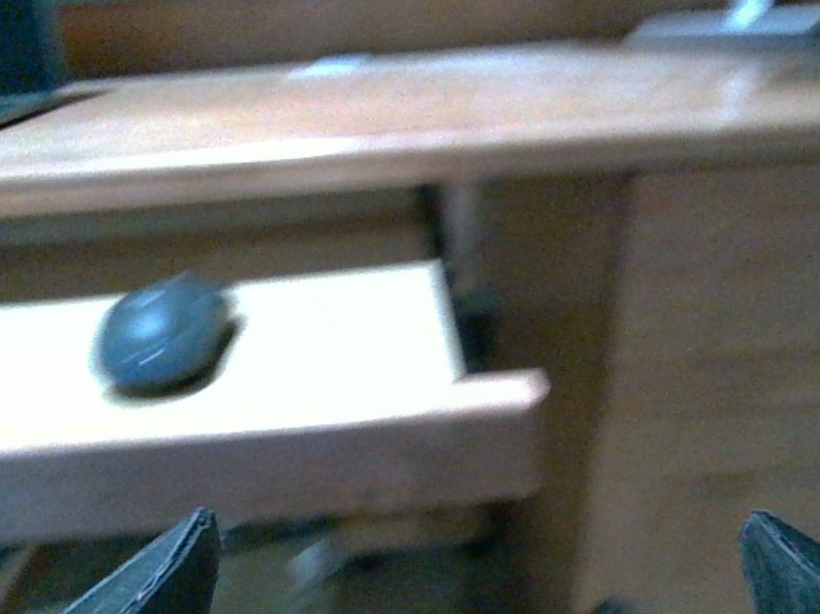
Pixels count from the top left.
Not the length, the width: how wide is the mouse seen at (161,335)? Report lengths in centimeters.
around 6.6 centimeters
